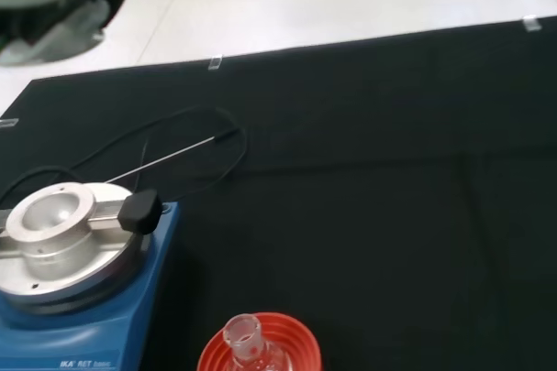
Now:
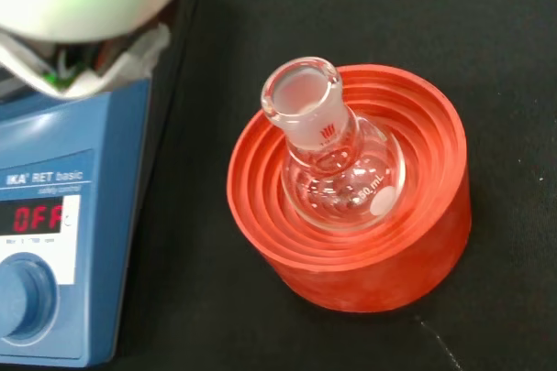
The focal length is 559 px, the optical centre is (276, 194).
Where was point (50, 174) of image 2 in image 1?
[89, 362]
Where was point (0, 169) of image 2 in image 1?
[56, 357]
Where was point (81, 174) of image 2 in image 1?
[109, 363]
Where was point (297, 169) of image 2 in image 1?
[235, 367]
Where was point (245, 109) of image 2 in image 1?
[204, 327]
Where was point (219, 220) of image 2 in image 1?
out of view
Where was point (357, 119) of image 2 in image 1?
[268, 343]
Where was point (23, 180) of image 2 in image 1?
[71, 365]
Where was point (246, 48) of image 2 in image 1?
[207, 288]
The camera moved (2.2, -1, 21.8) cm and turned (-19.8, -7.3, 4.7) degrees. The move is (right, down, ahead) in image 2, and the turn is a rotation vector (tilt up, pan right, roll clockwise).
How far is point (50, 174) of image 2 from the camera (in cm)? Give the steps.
In image 1: (89, 362)
Lens distortion: small
Corrected for the turn = (89, 362) rotated by (19.8, 7.3, -4.7) degrees = (178, 173)
Disparity in x = 178 - 50 = 128 px
Pixels from centre = 178 - 276 = -98 px
Depth = (focal length × move right - pixels from centre × move ahead) / disparity = (559 × 2.2 - (-98) × 21.8) / 128 = (1229.8 - (-2136.4)) / 128 = 3366.2 / 128 = 26.3 cm
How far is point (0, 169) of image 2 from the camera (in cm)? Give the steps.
In image 1: (56, 357)
Lens distortion: small
Corrected for the turn = (56, 357) rotated by (19.8, 7.3, -4.7) degrees = (148, 170)
Disparity in x = 148 - 0 = 148 px
Pixels from centre = 148 - 276 = -128 px
Depth = (focal length × move right - pixels from centre × move ahead) / disparity = (559 × 2.2 - (-128) × 21.8) / 148 = (1229.8 - (-2790.4)) / 148 = 4020.2 / 148 = 27.2 cm
